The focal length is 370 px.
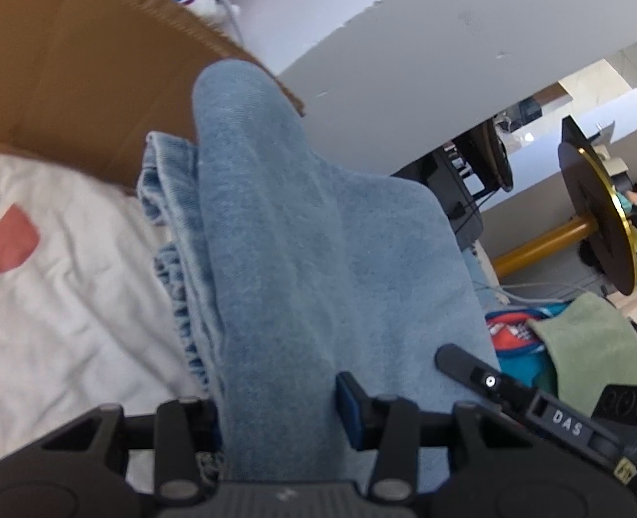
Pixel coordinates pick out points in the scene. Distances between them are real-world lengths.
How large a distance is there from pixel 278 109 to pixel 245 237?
2.68 inches

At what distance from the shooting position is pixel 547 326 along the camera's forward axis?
1.247 ft

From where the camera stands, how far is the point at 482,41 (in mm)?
349

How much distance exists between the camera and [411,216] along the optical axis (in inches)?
8.66

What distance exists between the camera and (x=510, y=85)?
0.419 metres

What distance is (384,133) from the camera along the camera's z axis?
47.0 centimetres

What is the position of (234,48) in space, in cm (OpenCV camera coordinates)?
(-7.0, -19.1, 27.4)

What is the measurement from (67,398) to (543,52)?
67.0 cm

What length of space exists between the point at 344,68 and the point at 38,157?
0.340 metres

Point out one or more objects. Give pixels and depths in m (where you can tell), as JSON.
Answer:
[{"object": "white printed sheet", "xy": [20, 344], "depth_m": 0.193}, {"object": "cardboard", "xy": [45, 60], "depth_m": 0.223}, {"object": "folded blue denim garment", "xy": [315, 266]}]

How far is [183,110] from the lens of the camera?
0.322 meters

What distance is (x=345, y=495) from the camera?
2.13 inches

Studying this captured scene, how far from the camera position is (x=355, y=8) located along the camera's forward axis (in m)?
0.294

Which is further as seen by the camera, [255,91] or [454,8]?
[454,8]

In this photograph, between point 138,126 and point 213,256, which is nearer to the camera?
point 213,256

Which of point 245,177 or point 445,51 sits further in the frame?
point 445,51

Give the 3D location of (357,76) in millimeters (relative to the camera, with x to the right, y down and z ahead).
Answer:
(49, -212, 374)

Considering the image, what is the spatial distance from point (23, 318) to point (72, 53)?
0.792 ft
